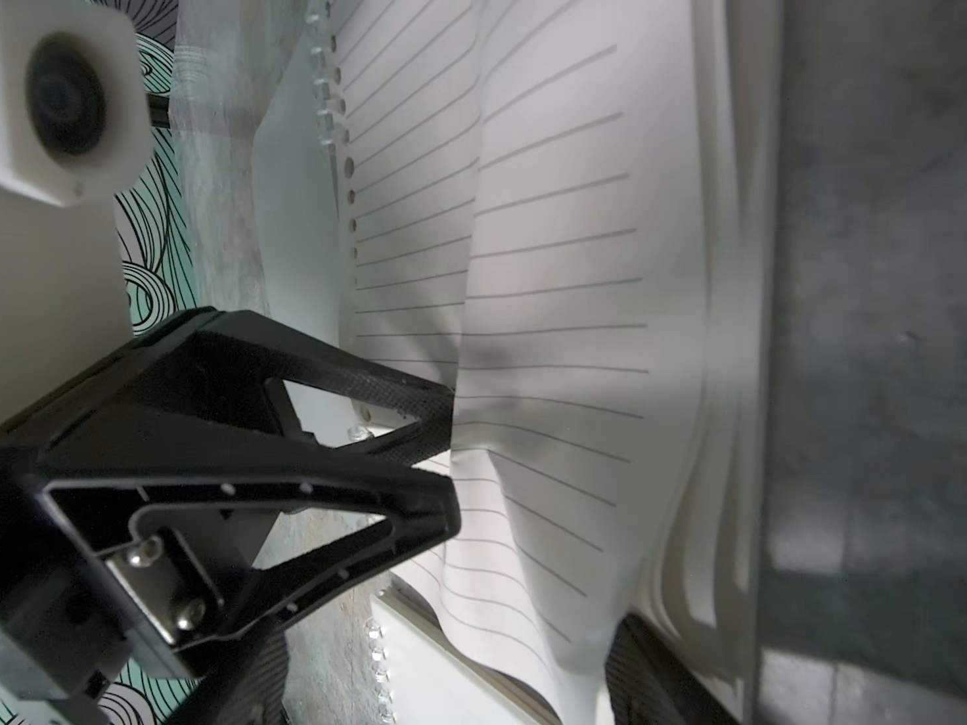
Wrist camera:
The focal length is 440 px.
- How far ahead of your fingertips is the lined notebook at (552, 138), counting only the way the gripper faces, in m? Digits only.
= 0.040
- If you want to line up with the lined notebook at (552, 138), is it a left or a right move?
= right
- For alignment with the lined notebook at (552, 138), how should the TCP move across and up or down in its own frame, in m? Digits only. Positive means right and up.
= 0.023, 0.090
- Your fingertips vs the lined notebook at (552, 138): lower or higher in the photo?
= lower
